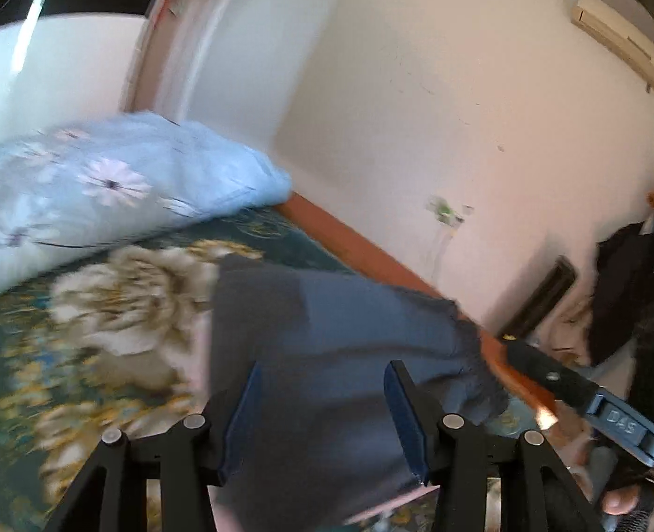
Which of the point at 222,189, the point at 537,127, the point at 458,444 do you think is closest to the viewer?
the point at 458,444

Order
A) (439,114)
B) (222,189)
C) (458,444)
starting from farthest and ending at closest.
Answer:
(439,114), (222,189), (458,444)

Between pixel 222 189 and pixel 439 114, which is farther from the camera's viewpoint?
pixel 439 114

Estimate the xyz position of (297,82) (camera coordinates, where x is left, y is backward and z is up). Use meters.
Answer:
(0.199, -1.761, 1.318)

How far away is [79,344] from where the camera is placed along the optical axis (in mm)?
229

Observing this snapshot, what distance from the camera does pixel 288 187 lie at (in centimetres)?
66.1

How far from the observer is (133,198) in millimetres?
402

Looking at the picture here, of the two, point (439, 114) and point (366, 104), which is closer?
point (439, 114)

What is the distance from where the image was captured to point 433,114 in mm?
1364

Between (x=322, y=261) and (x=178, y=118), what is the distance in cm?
308.3

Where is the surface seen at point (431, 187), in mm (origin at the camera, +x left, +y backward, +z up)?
(-582, -1501, 444)

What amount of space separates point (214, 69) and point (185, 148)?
242.9 cm

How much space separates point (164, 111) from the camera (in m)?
2.61

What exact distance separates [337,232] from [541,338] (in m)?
1.41

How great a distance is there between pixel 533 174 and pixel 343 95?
1.22 meters

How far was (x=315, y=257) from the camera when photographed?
551 mm

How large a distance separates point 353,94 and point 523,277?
1467 mm

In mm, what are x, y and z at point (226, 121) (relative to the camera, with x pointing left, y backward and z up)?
(876, -2243, 1308)

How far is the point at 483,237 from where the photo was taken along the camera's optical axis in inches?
55.24

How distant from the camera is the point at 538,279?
127.1cm

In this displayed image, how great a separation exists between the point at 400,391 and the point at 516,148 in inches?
62.52

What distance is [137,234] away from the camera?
0.39m

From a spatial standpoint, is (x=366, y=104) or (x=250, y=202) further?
(x=366, y=104)
